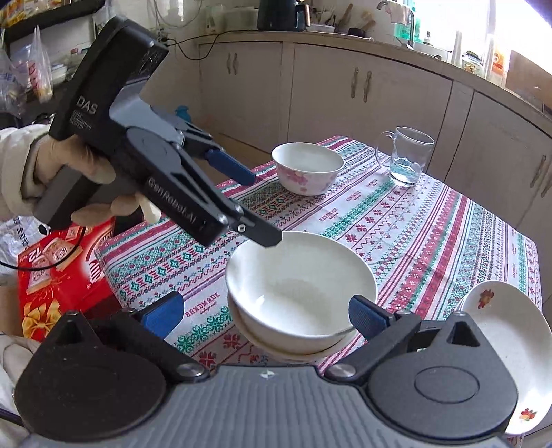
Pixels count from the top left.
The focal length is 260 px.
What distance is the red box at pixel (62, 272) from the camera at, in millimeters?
403 mm.
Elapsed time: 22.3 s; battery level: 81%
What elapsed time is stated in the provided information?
The stated elapsed time is 22.3 s.
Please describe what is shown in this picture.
The picture shows a black gripper above a kitchen table with a patterned tablecloth, on which there are white bowls, a clear glass jug and a white dish, with a counter and cabinets in the background.
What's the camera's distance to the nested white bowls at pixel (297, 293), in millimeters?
218 mm.
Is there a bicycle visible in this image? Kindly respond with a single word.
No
